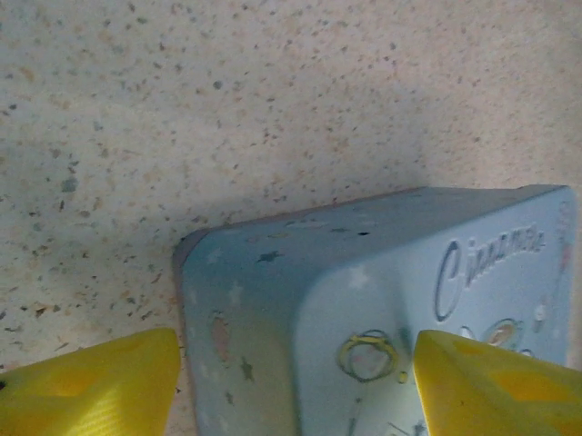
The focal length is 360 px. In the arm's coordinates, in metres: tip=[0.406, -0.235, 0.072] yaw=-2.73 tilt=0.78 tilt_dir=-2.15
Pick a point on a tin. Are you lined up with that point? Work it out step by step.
Tin: pixel (382, 291)
Going straight down, the gripper lands at: (295, 347)
Offset right in the image ≈ 0.011 m
Offset up in the image ≈ 0.017 m
Image right, in the arm's axes = (cos(yaw), sin(yaw)) = (cos(-2.73), sin(-2.73)) = (-0.916, -0.400)
Image up, in the arm's axes = (-sin(yaw), cos(yaw)) = (0.400, -0.916)
Move = offset right × image right + offset up × image up = 0.011 × (-0.916, -0.400) + 0.017 × (0.400, -0.916) = (-0.003, -0.020) m
Target = tip + move = (0.406, -0.235) + (-0.003, -0.020) = (0.403, -0.255) m
Length of the move = √((-0.003)² + (-0.020)²) = 0.02022 m
Lined up (within 0.02 m)? 0.02022 ≥ 0.02, so no
